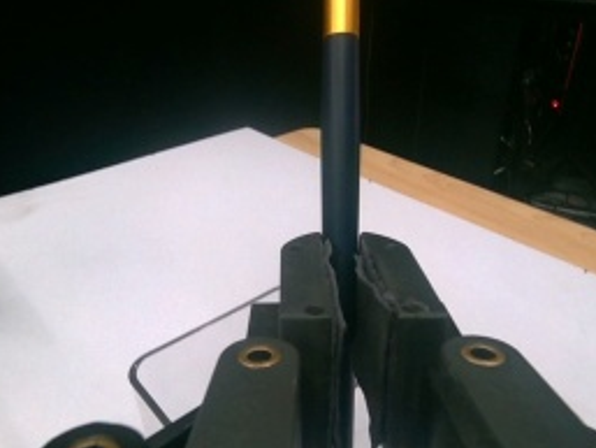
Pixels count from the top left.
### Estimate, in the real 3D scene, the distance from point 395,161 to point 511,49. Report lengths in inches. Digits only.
41.1

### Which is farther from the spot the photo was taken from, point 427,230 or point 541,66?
point 541,66

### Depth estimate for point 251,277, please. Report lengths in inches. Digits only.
13.5

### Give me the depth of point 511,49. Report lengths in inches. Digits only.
54.9

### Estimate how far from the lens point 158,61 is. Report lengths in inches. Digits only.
33.8

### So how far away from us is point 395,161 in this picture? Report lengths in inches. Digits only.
21.9

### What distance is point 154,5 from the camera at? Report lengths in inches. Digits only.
32.8

